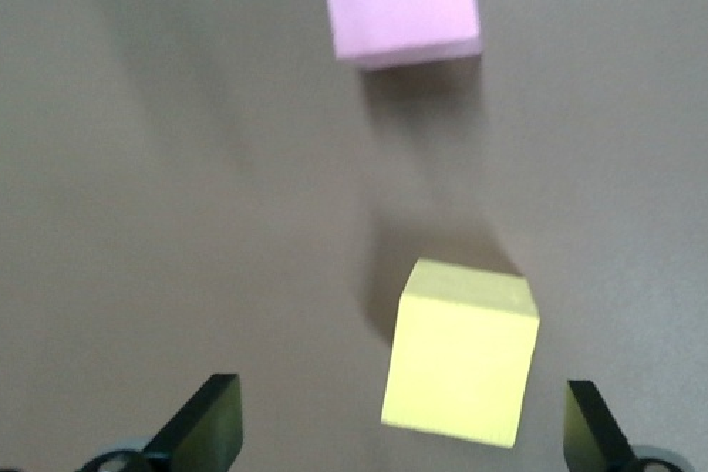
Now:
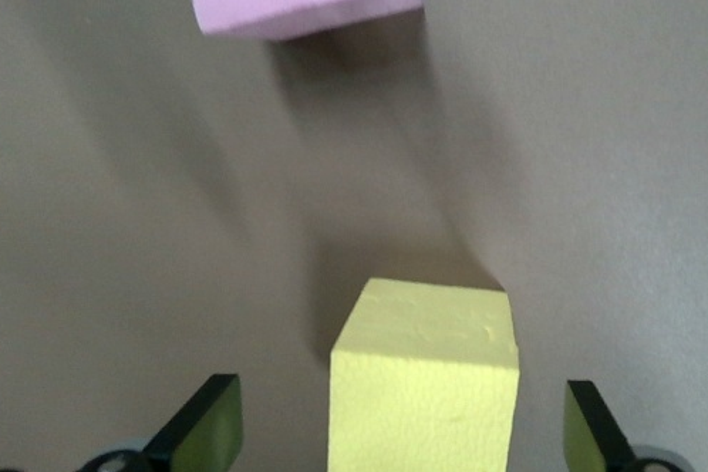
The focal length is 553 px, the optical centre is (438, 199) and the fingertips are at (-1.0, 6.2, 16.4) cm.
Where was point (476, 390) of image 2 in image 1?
[506, 332]
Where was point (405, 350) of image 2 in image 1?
[455, 300]
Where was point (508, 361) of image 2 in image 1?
[531, 313]
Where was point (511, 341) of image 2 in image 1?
[531, 305]
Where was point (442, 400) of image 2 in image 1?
[480, 338]
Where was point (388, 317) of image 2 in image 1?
[437, 283]
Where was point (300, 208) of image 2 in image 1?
[369, 201]
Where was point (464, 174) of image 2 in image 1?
[499, 183]
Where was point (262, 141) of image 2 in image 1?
[344, 146]
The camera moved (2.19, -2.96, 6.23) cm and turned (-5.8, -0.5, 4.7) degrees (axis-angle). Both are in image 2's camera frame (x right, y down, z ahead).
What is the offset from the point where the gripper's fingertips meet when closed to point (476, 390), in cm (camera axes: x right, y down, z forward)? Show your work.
Same point in image 1: (506, 332)
Lens distortion: small
With the camera's turn undone = (506, 332) rotated by (5.8, 0.5, -4.7) degrees = (518, 268)
Parallax in y = 268 - 390 = -122 px
Pixels from centre = 268 - 199 = 69 px
Depth = (focal length * move down - pixels from centre * move ahead) / parallax = (553 * (-2.96) - 69 * 6.23) / (-122) = (-1636.88 - 429.87) / (-122) = -2066.75 / (-122) = 16.9 cm
Right of the camera = (x - centre x) * depth / focal length = (476 - 438) * 16.9 / 553 = 1.2 cm
Down from the camera = (y - centre y) * depth / focal length = (390 - 199) * 16.9 / 553 = 5.8 cm
Offset = (right, down, depth) - fingertips = (1.2, 5.8, 16.9) - (-1.0, 6.2, 16.4) = (2.2, -0.4, 0.5) cm
Would closing now pinch that exact spot? maybe
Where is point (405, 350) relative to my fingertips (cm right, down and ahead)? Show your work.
Same point in image 1: (455, 300)
Lens distortion: small
With the camera's turn undone = (455, 300) rotated by (5.8, 0.5, -4.7) degrees = (465, 241)
Parallax in y = 241 - 350 = -109 px
Pixels from centre = 241 - 199 = 42 px
Depth = (focal length * move down - pixels from centre * move ahead) / parallax = (553 * (-2.96) - 42 * 6.23) / (-109) = (-1636.88 - 261.66) / (-109) = -1898.54 / (-109) = 17.4 cm
Right of the camera = (x - centre x) * depth / focal length = (405 - 438) * 17.4 / 553 = -1.0 cm
Down from the camera = (y - centre y) * depth / focal length = (350 - 199) * 17.4 / 553 = 4.8 cm
Offset = (right, down, depth) - fingertips = (-1.0, 4.8, 17.4) - (-1.0, 6.2, 16.4) = (0.0, -1.4, 1.0) cm
Would closing now pinch that exact spot? maybe
